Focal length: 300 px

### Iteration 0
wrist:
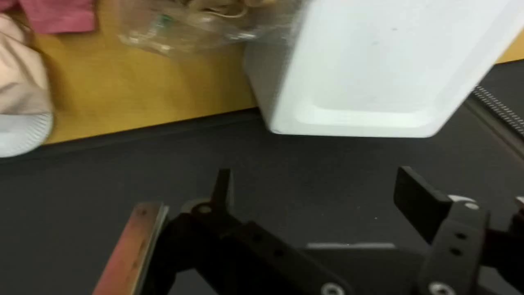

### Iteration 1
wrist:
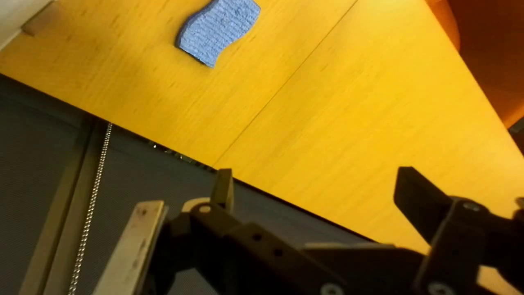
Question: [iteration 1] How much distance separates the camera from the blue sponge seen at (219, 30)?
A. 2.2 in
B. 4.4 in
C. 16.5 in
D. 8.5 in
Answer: C


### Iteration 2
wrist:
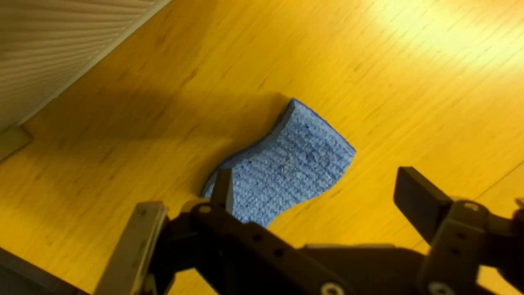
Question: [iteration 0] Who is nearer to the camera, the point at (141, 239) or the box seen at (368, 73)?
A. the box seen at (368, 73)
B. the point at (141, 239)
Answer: B

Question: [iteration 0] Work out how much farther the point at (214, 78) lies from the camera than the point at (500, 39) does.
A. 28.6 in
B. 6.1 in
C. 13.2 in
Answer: B

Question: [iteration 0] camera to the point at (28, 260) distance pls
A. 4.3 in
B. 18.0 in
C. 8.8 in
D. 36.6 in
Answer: B

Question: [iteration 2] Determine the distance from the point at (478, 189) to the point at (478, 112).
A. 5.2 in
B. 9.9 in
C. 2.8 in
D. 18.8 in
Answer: C

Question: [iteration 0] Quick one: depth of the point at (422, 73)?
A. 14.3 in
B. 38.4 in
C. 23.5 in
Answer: A

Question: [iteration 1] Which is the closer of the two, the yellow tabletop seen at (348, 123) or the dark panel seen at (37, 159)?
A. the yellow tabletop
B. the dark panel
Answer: B

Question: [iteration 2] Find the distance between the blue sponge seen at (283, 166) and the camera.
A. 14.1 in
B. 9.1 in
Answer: B

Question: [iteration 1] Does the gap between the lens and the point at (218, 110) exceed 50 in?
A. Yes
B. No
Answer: B

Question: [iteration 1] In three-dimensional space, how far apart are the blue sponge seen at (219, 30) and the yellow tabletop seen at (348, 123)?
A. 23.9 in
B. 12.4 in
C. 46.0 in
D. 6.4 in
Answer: B

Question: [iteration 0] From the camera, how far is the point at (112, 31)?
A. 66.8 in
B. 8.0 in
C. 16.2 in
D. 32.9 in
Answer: C

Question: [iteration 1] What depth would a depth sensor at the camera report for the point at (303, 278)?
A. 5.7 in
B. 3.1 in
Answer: B

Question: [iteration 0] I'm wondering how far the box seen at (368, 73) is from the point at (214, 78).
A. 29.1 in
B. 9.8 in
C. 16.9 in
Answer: B

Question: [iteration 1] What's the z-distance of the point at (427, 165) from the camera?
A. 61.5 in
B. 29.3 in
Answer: B

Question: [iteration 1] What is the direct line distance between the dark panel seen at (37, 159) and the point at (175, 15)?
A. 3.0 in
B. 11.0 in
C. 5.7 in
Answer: B

